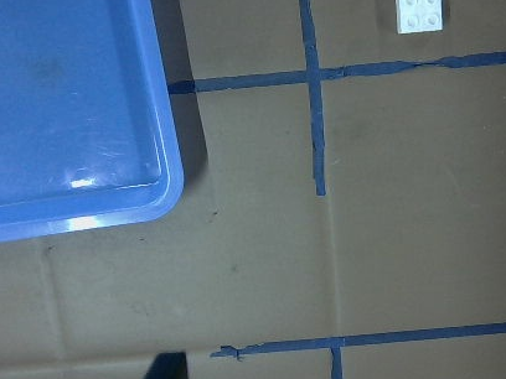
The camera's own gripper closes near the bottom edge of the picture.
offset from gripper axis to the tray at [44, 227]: 23.4 cm left and 3.5 cm down
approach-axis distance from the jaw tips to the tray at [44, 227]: 30.4 cm
